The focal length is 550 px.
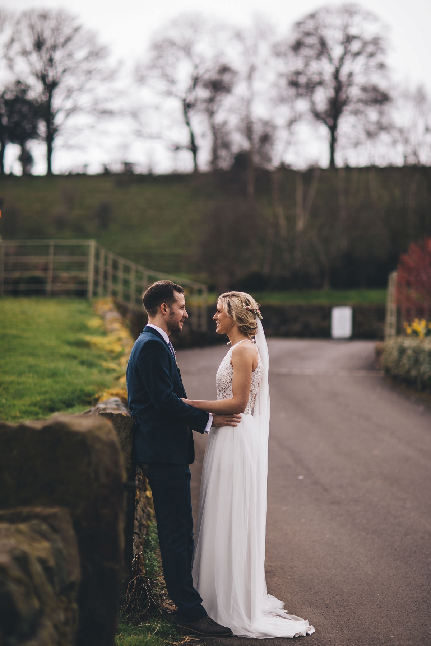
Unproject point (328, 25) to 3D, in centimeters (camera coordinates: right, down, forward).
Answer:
(661, -1748, 3238)

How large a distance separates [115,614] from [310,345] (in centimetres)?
1969

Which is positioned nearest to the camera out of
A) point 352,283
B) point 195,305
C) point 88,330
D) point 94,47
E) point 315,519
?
point 315,519

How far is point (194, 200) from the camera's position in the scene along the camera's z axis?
3850cm

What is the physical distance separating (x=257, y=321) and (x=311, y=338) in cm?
2082

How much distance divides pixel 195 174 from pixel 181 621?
37713 millimetres

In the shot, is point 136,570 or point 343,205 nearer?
point 136,570

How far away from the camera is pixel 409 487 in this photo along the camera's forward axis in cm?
691

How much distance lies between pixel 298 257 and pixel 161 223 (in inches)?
423

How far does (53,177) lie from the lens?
42.2 meters

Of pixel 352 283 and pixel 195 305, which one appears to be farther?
pixel 352 283

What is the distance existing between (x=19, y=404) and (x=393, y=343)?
11.1 metres

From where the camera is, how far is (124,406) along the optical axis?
605cm

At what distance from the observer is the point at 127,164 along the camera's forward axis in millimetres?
42156

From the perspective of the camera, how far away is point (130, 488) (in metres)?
3.39

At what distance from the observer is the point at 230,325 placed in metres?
4.02

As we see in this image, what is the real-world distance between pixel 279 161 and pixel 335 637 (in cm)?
3007

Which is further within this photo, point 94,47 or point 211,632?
point 94,47

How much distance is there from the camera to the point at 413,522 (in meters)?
5.75

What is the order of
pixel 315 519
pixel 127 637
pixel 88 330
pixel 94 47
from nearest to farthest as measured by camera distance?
pixel 127 637 < pixel 315 519 < pixel 88 330 < pixel 94 47

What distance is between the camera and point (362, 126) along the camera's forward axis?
98.2 ft

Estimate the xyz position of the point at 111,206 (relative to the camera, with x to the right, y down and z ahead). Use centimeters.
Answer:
(-680, -764, 3616)

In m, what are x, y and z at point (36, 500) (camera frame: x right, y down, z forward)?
(-0.77, 0.76, 2.36)
